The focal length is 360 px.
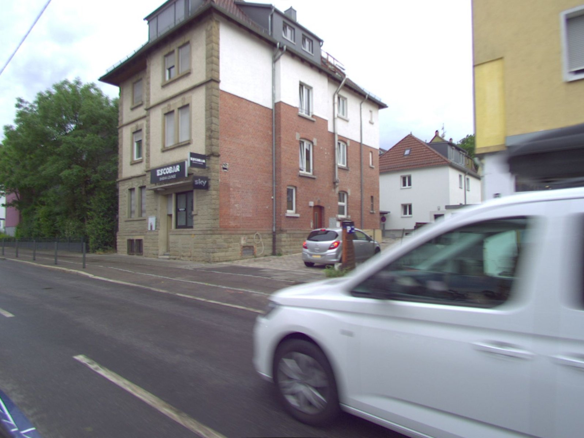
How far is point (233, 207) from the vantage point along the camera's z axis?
16.5 metres

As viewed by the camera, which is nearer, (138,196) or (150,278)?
(150,278)

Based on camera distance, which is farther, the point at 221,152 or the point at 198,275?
the point at 221,152

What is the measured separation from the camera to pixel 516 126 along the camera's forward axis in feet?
27.2

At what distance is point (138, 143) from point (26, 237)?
21084 mm

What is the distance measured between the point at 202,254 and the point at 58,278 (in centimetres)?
555

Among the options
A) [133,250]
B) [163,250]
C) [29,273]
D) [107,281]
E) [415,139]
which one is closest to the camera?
[107,281]

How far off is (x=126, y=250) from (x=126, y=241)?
54cm

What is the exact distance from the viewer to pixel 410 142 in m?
37.7

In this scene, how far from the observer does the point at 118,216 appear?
2228 centimetres

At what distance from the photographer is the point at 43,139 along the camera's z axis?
924 inches

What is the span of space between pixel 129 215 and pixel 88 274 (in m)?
10.3

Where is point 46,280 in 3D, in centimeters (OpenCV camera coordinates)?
(-742, 182, 1090)

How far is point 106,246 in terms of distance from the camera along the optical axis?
2370 cm

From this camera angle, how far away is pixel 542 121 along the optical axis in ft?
26.2

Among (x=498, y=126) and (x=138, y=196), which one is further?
(x=138, y=196)

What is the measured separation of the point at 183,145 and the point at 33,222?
2490 centimetres

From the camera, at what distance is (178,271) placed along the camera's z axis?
41.9 ft

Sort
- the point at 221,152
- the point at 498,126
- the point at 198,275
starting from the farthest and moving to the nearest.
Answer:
the point at 221,152 → the point at 198,275 → the point at 498,126

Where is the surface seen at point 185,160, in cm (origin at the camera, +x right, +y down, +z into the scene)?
(-491, -263, 1678)

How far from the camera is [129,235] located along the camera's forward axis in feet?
69.8

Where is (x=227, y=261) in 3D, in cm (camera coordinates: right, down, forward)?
(-282, 184, 1602)

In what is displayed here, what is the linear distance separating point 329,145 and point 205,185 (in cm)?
975
